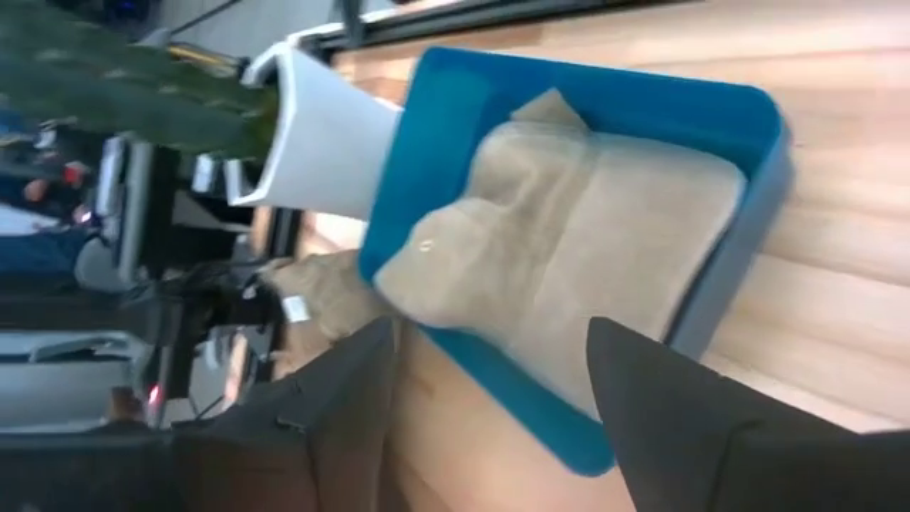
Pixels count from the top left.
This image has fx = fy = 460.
In the image from the wrist camera, what shift lines the gripper up on the white pot @ (320, 128)?
(A) 11.2 cm left, 2.6 cm down (B) 11.2 cm right, 2.6 cm up (C) 11.2 cm left, 2.6 cm up (D) 11.2 cm right, 2.6 cm down
=> (C) 11.2 cm left, 2.6 cm up
Is the blue bin @ (612, 78) to the gripper's left or to its right?
(A) right (B) left
=> (A) right
Tell me the sideways offset of the tan hat @ (597, 243) relative to the end effector.
(A) 5.8 cm right (B) 5.8 cm left
=> (A) 5.8 cm right
fingertips to the white pot @ (320, 128), forward component along the tool axis only?
(A) 27.1 cm (B) 15.9 cm
=> (A) 27.1 cm
vertical gripper-frame offset to the blue bin @ (612, 78)?
(A) 6.0 cm down (B) 6.0 cm up
=> (B) 6.0 cm up
fingertips to the tan hat @ (597, 243), forward component along the tool axis only?
(A) 10.8 cm (B) 15.7 cm (C) 23.0 cm (D) 7.4 cm
=> (A) 10.8 cm
